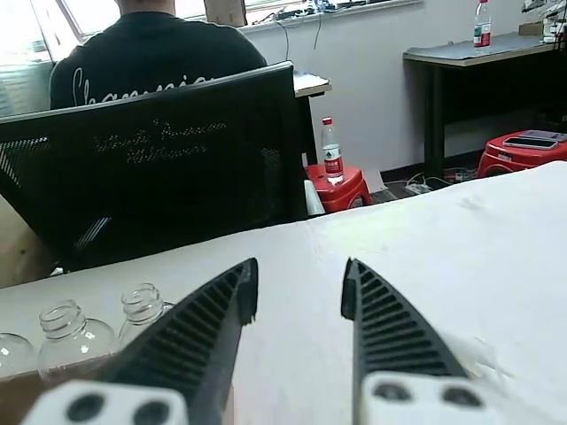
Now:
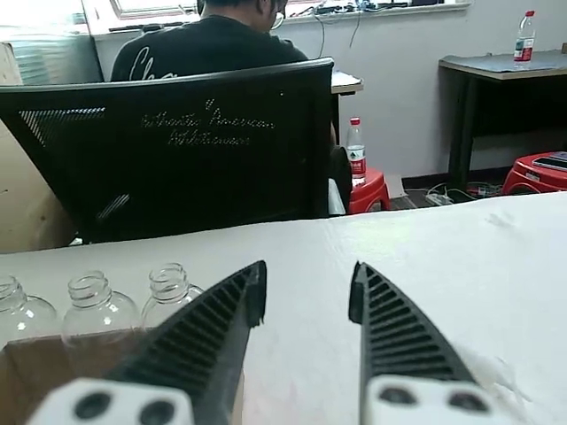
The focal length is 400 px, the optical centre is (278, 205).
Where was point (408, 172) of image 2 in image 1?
[386, 165]
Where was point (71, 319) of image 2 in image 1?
[46, 352]
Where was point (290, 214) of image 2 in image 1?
[269, 220]
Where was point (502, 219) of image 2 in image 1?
[474, 202]
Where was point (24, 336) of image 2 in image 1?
[1, 376]
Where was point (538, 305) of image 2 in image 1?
[514, 282]
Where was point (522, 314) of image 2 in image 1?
[499, 293]
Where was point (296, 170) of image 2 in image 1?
[270, 176]
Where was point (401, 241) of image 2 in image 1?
[379, 234]
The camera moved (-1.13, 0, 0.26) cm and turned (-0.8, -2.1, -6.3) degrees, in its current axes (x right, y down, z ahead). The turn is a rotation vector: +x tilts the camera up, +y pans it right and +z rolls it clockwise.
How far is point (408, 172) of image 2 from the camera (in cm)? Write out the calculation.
Same point in image 1: (386, 165)
Lens distortion: small
With the camera's turn undone = (386, 165) rotated by (0.8, 2.1, 6.3) degrees = (406, 172)
Parallax in x = 406 - 408 = -2 px, too small to triangulate
Depth by eye ≈ 206.7 cm
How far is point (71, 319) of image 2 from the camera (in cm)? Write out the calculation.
Same point in image 1: (46, 352)
Lens distortion: small
With the camera's turn undone = (46, 352) rotated by (0.8, 2.1, 6.3) degrees = (52, 318)
Parallax in x = 52 - 71 = -19 px
Pixels from centre = 52 - 278 = -226 px
Depth = (focal length · move right - pixels from centre · move ahead) / parallax = (400 · (-1.13) - (-226) · 0.26) / (-19) = (-452 - (-58.76)) / (-19) = -393.24 / (-19) = 20.7 cm
